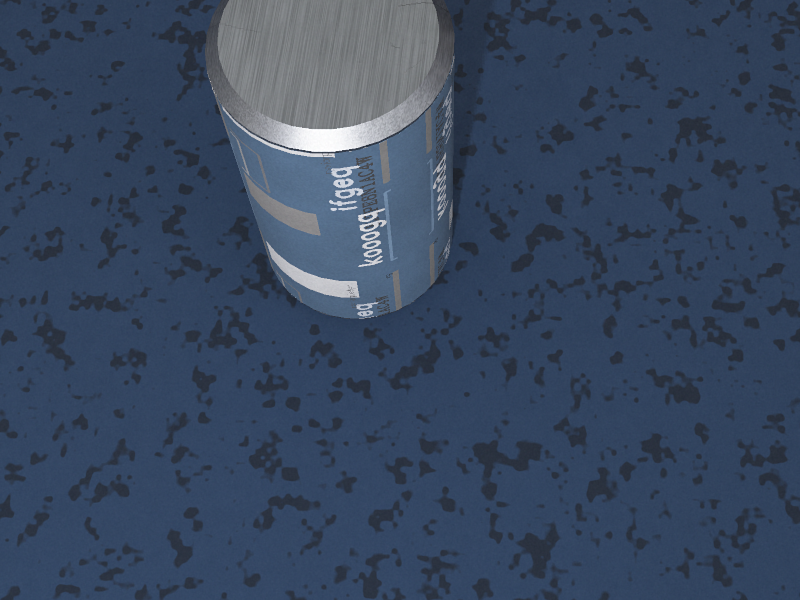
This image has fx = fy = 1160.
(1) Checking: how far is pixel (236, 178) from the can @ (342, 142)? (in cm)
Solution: Approx. 14.1 cm.
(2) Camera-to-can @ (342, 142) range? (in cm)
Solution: Approx. 29.4 cm.
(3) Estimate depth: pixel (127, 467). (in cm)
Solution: Approx. 38.6 cm.
